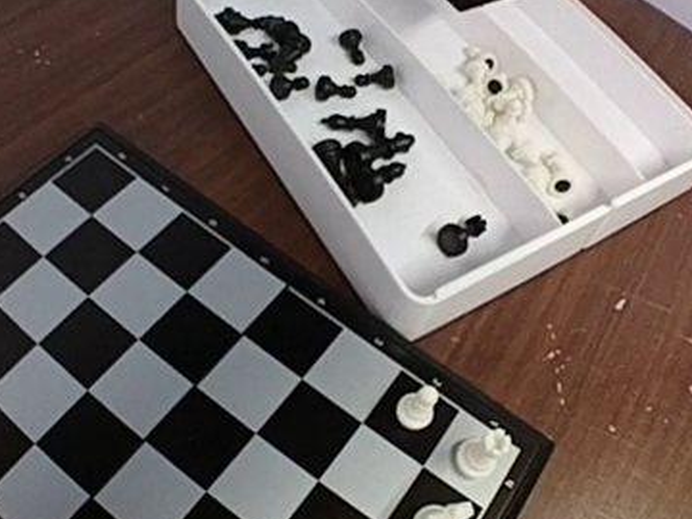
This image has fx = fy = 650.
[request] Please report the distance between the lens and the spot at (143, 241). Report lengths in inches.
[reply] I'd say 11.5 in.
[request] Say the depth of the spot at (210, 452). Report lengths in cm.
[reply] Approximately 24.5 cm.
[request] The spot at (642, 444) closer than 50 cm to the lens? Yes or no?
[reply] Yes.
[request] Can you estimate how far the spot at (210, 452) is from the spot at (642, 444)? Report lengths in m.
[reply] Roughly 0.215 m.
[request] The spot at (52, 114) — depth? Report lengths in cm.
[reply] About 34.3 cm.
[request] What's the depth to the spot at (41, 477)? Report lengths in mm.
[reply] Close to 224 mm.
